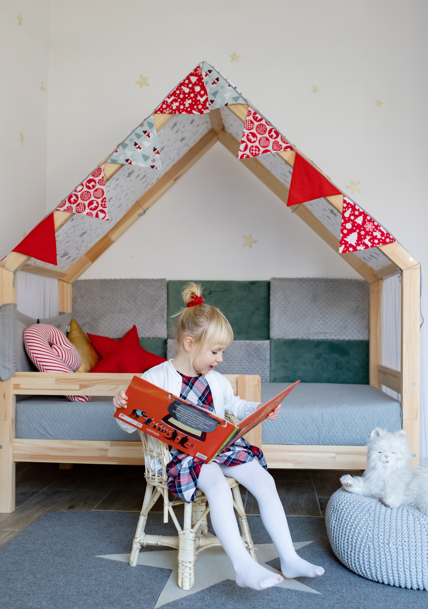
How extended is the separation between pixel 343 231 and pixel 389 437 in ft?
2.30

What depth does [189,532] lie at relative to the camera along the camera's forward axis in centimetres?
119

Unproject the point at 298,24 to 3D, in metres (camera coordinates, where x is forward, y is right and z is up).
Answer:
(2.56, 0.45, 1.51)

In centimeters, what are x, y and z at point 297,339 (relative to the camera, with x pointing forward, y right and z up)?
(248, 43, -18)

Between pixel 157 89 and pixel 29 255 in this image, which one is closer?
pixel 29 255

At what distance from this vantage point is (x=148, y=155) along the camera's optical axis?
5.71ft

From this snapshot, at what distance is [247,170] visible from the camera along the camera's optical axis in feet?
8.63

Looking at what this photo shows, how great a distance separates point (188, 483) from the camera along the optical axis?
120cm

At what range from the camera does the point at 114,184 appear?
74.0 inches

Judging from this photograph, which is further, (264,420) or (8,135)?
(8,135)

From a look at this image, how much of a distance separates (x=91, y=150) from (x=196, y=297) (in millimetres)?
1621

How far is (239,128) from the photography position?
1940mm

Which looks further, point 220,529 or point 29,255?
point 29,255

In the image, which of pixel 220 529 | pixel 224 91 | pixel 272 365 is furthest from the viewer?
pixel 272 365

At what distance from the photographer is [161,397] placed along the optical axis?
1169 millimetres

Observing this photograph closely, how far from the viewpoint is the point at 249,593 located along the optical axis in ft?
3.97

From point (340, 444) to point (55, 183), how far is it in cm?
203

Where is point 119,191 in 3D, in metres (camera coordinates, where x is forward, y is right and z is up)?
(2.02, -0.40, 0.48)

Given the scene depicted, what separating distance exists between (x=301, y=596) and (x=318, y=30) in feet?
8.56

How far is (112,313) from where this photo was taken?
2.56m

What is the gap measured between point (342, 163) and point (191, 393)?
5.62ft

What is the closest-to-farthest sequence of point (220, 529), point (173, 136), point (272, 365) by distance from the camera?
point (220, 529), point (173, 136), point (272, 365)

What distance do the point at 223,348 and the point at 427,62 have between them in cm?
208
